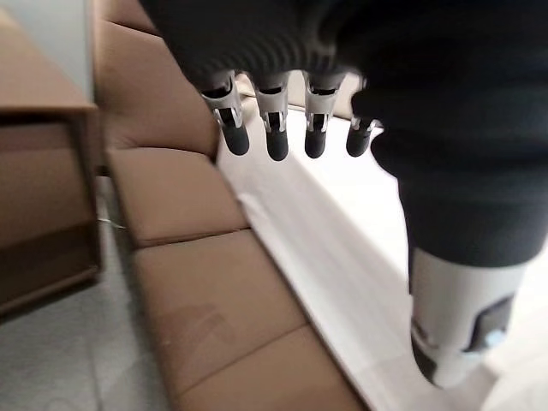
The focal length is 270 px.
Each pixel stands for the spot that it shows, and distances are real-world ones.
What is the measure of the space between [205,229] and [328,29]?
0.75m

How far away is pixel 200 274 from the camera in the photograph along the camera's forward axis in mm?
672

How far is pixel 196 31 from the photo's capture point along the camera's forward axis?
7.2 centimetres

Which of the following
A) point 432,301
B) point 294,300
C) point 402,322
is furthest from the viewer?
point 294,300

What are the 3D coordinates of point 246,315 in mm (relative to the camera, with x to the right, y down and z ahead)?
(-79, 222, 627)

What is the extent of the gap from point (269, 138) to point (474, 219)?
135mm

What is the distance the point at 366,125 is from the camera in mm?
158

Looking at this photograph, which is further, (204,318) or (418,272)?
(204,318)

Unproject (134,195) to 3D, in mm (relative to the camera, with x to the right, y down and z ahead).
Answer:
(-419, -73, 777)

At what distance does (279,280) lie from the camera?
73.8cm

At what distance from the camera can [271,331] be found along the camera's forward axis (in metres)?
0.62

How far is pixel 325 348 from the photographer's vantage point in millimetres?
637

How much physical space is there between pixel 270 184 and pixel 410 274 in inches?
28.68

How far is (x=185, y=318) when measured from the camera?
0.58 m

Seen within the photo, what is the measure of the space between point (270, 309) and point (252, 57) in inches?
25.24

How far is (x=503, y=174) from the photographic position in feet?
0.20

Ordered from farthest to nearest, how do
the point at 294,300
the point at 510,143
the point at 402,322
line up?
the point at 294,300 → the point at 402,322 → the point at 510,143

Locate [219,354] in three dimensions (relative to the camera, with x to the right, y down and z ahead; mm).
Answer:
(-123, 273, 548)

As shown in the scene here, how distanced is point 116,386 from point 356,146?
2.468 ft

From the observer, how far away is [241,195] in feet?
3.07

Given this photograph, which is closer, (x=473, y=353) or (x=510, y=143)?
(x=510, y=143)

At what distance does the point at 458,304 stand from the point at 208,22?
108mm

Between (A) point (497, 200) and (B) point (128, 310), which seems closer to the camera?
(A) point (497, 200)
